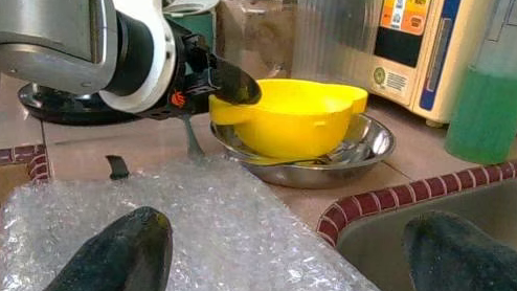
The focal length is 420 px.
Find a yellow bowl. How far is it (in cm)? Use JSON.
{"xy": [298, 120], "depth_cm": 31.6}
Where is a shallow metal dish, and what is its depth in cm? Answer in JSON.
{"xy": [368, 141], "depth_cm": 36.6}
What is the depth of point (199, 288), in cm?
20.5
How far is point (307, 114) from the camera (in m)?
0.314
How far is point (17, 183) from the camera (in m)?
0.375
